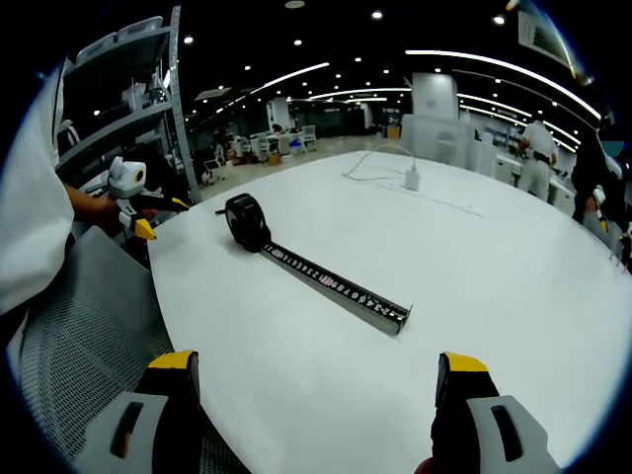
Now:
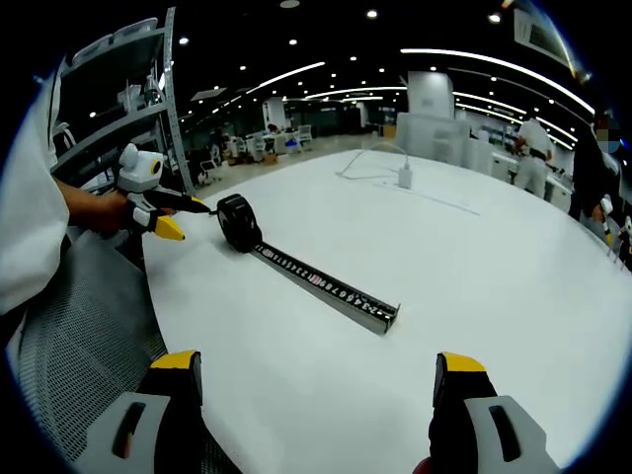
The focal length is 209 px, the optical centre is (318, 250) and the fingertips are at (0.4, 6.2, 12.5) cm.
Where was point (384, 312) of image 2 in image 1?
[397, 313]
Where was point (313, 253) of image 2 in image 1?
[323, 253]
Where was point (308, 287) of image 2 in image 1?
[319, 288]
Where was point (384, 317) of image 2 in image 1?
[396, 318]
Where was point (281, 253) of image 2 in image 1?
[292, 253]
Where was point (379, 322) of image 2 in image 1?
[391, 323]
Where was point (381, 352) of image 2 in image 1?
[389, 352]
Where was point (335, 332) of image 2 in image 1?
[347, 333]
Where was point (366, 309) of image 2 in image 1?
[379, 310]
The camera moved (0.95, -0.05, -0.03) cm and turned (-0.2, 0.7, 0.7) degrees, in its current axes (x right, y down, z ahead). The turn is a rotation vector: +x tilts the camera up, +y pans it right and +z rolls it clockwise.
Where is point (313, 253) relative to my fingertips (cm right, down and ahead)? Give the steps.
Match in image 1: (323, 253)
Lens distortion: small
Corrected for the turn = (323, 253) rotated by (0.2, -0.7, -0.7) degrees = (320, 252)
Shift in x = 320 − 313 = 7 px, too small to triangulate
Depth ≈ 29.9 cm
Right of the camera = (x − centre x) × depth / focal length = (313 − 318) × 29.9 / 209 = -0.7 cm
Down from the camera = (y − centre y) × depth / focal length = (253 − 250) × 29.9 / 209 = 0.4 cm
Offset = (right, down, depth) − fingertips = (-0.7, 0.4, 29.9) − (0.4, 6.2, 12.5) = (-1.1, -5.8, 17.4) cm
Is that point where the fingertips would close? no
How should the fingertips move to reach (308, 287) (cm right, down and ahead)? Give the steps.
Match in image 1: (319, 288)
Lens distortion: small
Corrected for the turn = (319, 288) rotated by (0.2, -0.7, -0.7) degrees = (317, 287)
Shift in x = 317 − 308 = 9 px, too small to triangulate
Depth ≈ 24.7 cm
Right of the camera = (x − centre x) × depth / focal length = (308 − 318) × 24.7 / 209 = -1.2 cm
Down from the camera = (y − centre y) × depth / focal length = (287 − 250) × 24.7 / 209 = 4.4 cm
Offset = (right, down, depth) − fingertips = (-1.2, 4.4, 24.7) − (0.4, 6.2, 12.5) = (-1.6, -1.8, 12.2) cm
Is that point where the fingertips would close? no
